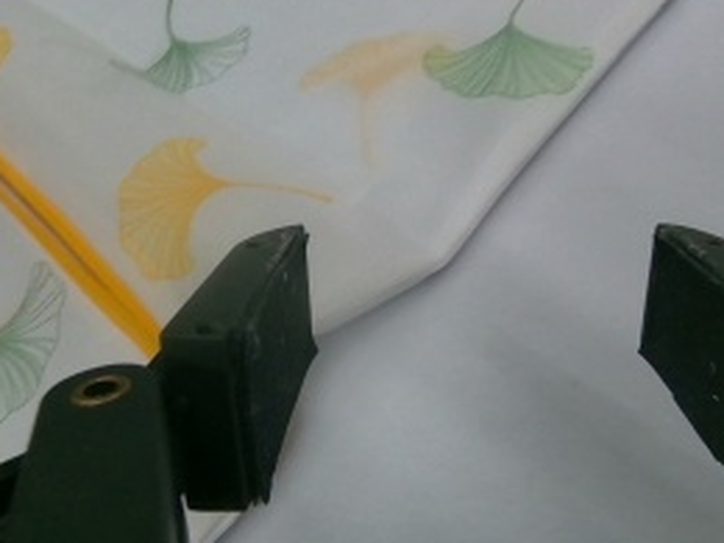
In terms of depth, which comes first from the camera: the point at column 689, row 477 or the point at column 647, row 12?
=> Should be the point at column 689, row 477.
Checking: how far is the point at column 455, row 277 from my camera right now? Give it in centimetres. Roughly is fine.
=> Around 17 cm.
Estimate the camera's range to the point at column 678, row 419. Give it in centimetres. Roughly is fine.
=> 13 cm from the camera.
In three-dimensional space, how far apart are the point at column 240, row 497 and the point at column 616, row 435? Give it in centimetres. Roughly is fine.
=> The distance is about 9 cm.
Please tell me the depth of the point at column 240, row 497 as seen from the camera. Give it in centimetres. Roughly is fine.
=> Maybe 8 cm.
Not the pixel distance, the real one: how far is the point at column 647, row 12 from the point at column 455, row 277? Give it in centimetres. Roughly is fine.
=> Roughly 11 cm in a straight line.
